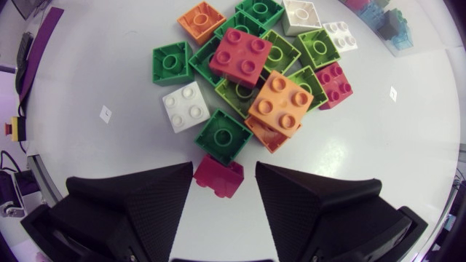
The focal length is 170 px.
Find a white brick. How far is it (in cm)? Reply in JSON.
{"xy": [188, 113], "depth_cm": 12.4}
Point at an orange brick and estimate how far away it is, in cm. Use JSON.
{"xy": [282, 102], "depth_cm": 9.5}
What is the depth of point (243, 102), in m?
0.125
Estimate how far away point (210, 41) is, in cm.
11.8
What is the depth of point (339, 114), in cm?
13.1
